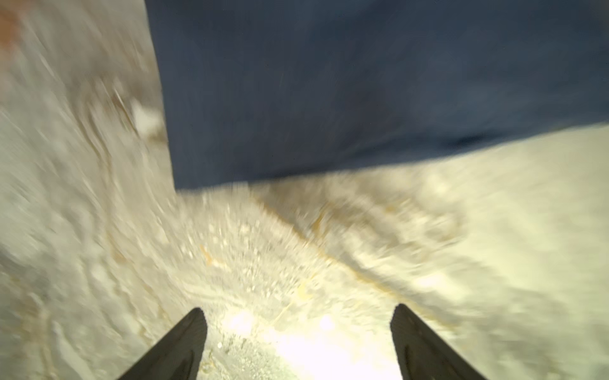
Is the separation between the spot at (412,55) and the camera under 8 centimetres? Nope.
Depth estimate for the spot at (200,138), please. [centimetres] About 14.6 centimetres.
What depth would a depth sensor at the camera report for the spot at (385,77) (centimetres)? About 14.1 centimetres.
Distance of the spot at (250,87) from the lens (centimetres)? About 14.4 centimetres.
